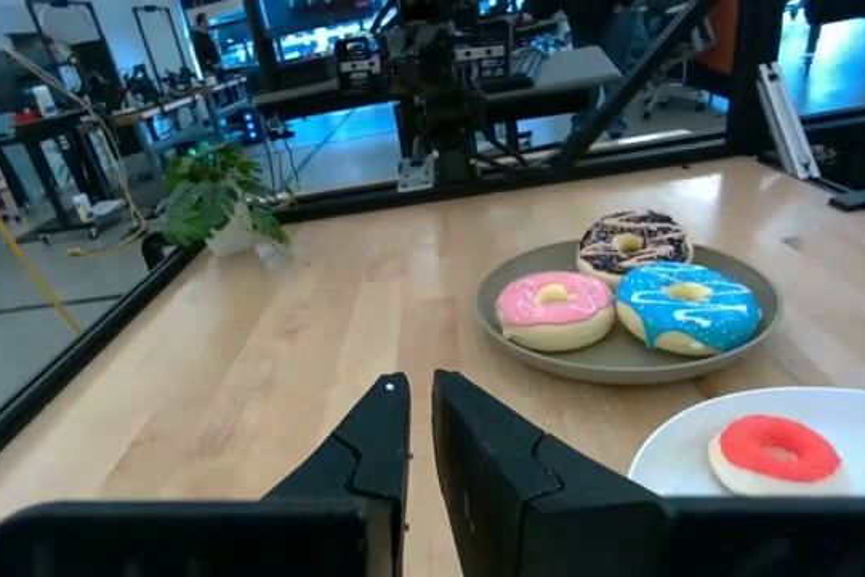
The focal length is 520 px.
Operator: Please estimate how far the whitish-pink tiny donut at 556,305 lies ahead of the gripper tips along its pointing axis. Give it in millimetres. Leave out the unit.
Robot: 259
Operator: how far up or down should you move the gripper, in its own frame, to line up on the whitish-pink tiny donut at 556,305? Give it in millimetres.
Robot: 82 down
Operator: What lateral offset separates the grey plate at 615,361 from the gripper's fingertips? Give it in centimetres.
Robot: 15.7 to the right
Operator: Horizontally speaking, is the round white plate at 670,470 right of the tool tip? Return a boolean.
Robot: True
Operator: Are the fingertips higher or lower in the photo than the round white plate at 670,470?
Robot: Higher
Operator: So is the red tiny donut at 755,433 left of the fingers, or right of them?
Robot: right
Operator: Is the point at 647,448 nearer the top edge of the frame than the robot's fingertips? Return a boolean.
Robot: False
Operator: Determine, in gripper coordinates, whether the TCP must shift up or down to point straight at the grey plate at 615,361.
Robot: down
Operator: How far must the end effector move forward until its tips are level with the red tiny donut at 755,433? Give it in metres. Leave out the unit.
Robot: 0.120
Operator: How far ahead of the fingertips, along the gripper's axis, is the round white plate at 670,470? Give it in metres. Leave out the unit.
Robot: 0.111
